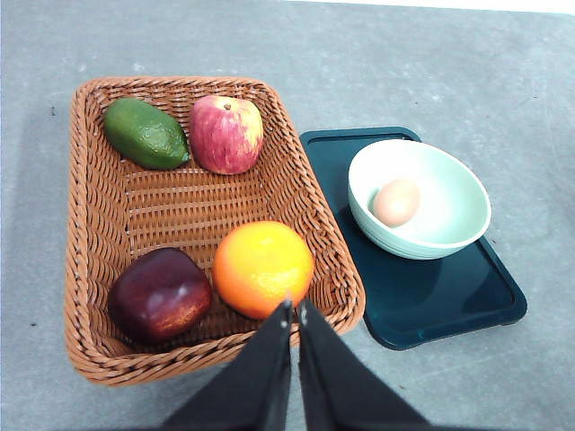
**distance from the surface at [491, 408] to the surface at [290, 289], in cm?**
19

**Which object lies further away from the lens, the surface at [255, 86] or the surface at [90, 300]?**
surface at [255, 86]

**camera to the surface at [209, 297] distance pls
(in cm)**
29

**Would you say the surface at [128, 328] or the surface at [491, 408] is farther from the camera?**
surface at [491, 408]

